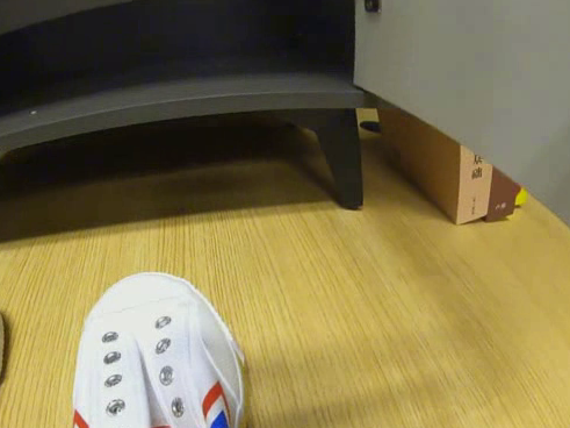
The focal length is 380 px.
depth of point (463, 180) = 326 millimetres
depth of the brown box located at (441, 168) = 350 millimetres
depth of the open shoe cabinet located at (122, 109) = 237 millimetres
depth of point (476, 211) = 345 millimetres
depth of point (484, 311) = 249 millimetres
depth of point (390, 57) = 225 millimetres
